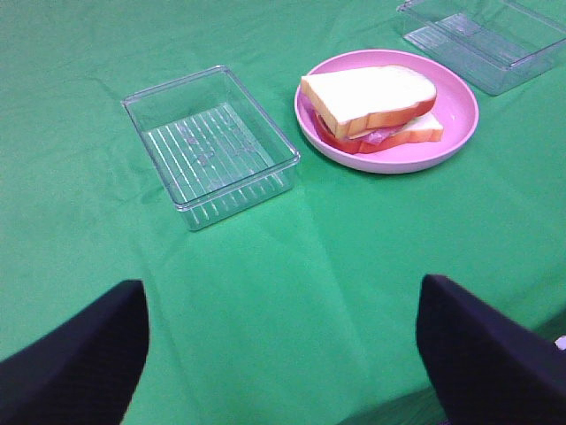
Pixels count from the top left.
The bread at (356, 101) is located 15.4 inches from the end effector's fingertips.
